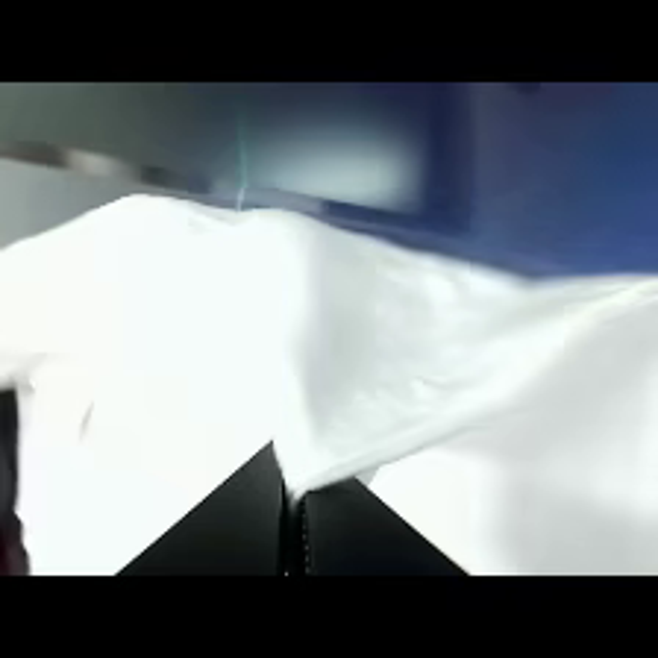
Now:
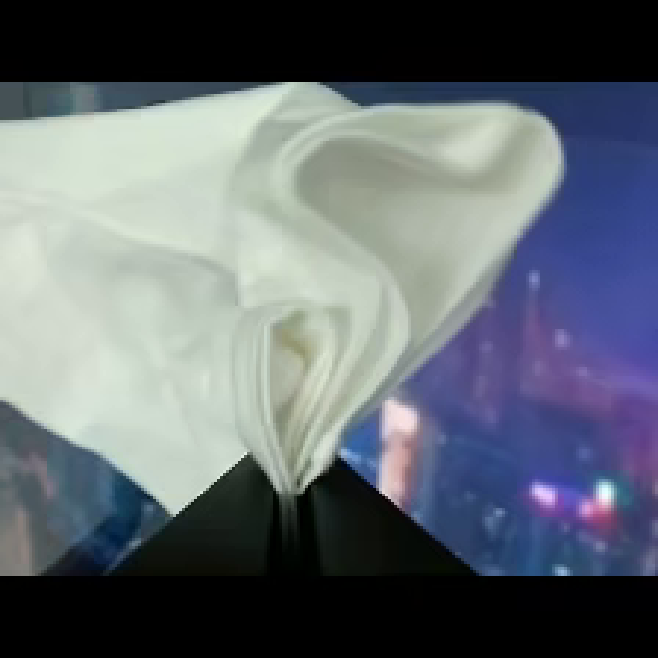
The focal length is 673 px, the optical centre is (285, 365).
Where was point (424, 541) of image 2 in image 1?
on the gripper
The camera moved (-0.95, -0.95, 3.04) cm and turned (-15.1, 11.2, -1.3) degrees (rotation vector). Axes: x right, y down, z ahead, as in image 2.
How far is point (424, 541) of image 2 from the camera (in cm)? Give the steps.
In image 1: it moves with the camera, so can't triangulate
Estimated depth ≈ 14.8 cm
